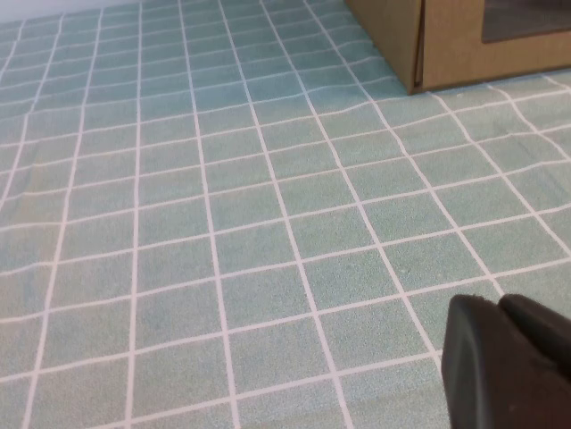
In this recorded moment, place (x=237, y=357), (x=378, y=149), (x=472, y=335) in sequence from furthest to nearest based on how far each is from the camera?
(x=378, y=149)
(x=237, y=357)
(x=472, y=335)

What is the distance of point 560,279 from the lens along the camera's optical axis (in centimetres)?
28.4

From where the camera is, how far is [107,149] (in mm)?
423

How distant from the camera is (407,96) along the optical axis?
44.1 cm

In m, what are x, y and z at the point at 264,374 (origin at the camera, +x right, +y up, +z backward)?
(-0.007, -0.072, -0.256)

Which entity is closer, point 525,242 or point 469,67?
point 525,242

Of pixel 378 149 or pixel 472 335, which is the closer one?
pixel 472 335

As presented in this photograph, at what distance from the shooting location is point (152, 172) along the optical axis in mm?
394

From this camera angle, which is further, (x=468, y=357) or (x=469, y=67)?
(x=469, y=67)

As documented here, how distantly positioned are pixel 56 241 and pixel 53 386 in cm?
11.0

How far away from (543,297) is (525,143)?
14.1cm

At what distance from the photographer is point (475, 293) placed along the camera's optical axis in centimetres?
28.2

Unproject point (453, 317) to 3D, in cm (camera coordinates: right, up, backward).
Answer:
(3.5, -2.0, -11.1)

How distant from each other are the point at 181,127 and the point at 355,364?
25.9cm

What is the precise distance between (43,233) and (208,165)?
0.119 meters

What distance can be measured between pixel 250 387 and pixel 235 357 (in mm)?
19

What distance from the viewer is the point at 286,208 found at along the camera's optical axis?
348 mm

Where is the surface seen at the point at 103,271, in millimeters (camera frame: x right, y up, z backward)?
(-104, -29, -320)

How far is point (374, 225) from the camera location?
328mm

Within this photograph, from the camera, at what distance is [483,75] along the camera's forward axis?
0.432 m

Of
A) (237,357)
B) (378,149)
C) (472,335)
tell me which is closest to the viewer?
(472,335)

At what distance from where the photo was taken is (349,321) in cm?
27.6
